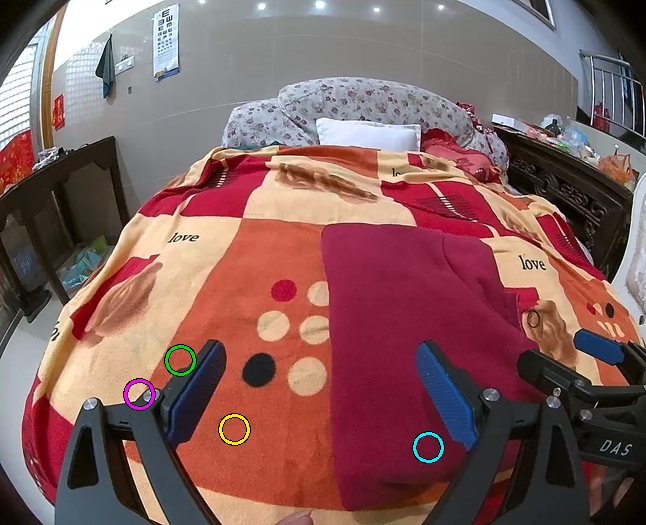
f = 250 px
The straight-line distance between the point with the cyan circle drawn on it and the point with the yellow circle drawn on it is 13 cm.
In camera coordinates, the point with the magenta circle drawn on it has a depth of 15 cm.
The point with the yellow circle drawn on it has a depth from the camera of 15 cm.
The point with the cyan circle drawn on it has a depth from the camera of 10 cm.
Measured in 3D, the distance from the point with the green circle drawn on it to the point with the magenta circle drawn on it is 5 cm.
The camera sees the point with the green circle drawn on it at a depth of 18 cm.
